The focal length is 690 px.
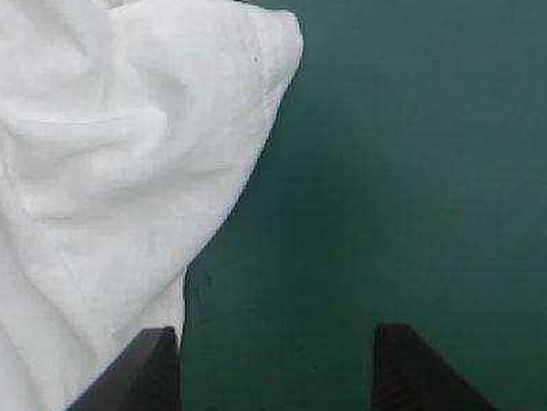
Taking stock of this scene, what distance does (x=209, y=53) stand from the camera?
0.226 m

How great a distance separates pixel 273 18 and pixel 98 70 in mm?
62

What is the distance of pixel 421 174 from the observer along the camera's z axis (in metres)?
0.253

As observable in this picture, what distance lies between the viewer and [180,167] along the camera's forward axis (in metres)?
0.237

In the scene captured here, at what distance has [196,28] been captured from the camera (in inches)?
8.92

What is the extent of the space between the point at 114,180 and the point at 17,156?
0.033 m

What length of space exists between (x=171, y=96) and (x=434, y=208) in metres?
0.104

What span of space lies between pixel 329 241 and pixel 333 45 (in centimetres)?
7.2

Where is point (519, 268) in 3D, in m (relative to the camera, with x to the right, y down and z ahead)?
(0.091, 0.023, 0.257)

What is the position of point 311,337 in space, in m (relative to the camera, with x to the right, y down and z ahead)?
(0.014, 0.050, 0.262)

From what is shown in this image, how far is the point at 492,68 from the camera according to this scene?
0.814 ft

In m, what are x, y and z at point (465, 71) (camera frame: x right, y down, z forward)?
(0.069, -0.048, 0.248)

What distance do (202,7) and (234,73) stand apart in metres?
0.024

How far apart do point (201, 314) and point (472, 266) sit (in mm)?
103

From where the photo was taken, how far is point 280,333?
0.262m

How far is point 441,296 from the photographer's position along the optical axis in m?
0.259

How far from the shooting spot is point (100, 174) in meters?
0.234

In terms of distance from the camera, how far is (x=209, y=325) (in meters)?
0.262
